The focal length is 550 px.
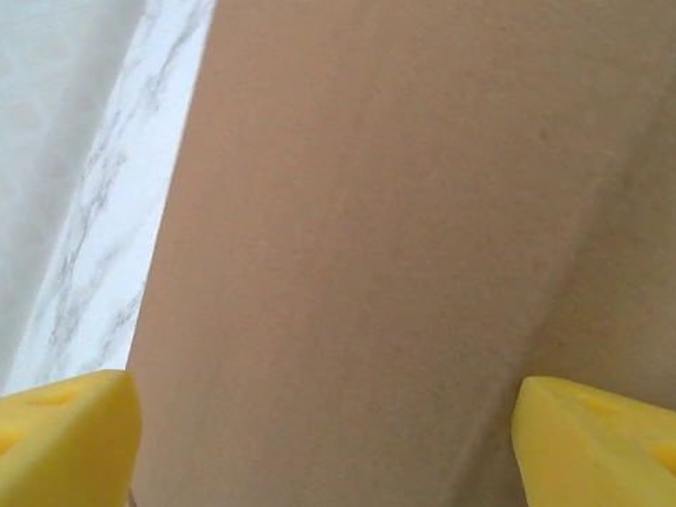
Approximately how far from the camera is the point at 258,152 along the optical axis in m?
0.162

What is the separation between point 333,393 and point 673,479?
7.8 centimetres

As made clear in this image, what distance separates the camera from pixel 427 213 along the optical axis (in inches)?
4.41

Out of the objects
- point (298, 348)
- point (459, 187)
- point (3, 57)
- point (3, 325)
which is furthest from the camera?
point (3, 325)

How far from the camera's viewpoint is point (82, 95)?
47.0cm

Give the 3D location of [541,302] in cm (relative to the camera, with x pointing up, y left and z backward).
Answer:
(-0.8, -3.4, -9.2)

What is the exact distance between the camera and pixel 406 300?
11.5cm

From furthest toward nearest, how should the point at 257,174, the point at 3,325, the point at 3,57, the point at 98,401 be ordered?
the point at 3,325 > the point at 3,57 > the point at 257,174 > the point at 98,401

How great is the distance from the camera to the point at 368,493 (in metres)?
0.121

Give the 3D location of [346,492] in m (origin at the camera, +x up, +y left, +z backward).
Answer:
(-0.055, -0.002, -0.126)

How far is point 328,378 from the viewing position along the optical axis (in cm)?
13.2

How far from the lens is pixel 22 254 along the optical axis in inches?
18.60

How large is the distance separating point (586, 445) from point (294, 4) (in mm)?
131

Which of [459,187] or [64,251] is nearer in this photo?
[459,187]

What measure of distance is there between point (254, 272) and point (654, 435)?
11.1 centimetres

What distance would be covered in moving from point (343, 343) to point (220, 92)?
10.1cm

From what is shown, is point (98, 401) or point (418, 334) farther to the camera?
point (418, 334)

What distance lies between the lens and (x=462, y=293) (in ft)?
0.341

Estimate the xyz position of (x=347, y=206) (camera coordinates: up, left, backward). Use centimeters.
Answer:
(1.1, -0.2, -13.1)

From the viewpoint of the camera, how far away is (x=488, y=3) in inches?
3.99

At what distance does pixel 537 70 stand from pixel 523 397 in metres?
0.056

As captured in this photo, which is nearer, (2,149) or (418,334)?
(418,334)
